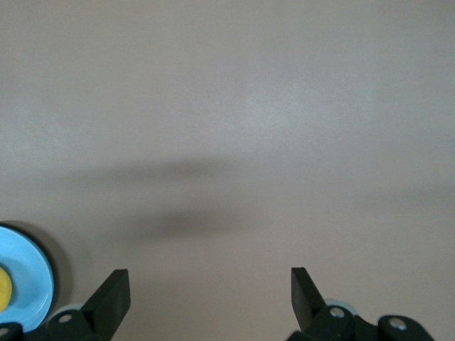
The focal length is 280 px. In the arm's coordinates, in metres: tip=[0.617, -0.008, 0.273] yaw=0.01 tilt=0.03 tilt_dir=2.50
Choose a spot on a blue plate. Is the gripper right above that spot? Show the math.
Blue plate: at (23, 259)
Going straight down, the gripper lands at: (225, 192)
Offset right in the picture ≈ -0.333 m
Offset up in the picture ≈ -0.107 m
Picture right, in the arm's axes = (cos(yaw), sin(yaw)) = (cos(0.01), sin(0.01)) = (1.000, 0.010)
Picture up, in the arm's axes = (-sin(yaw), cos(yaw)) = (-0.010, 1.000)
Move = offset right * picture right + offset up * picture up = -0.333 * (1.000, 0.010) + (-0.107) * (-0.010, 1.000) = (-0.332, -0.110) m
New position = tip + move = (0.617, -0.008) + (-0.332, -0.110) = (0.285, -0.118) m
Length of the move = sqrt((-0.332)^2 + (-0.110)^2) = 0.350 m
Lined up (within 0.02 m)? 0.350 >= 0.02, so no
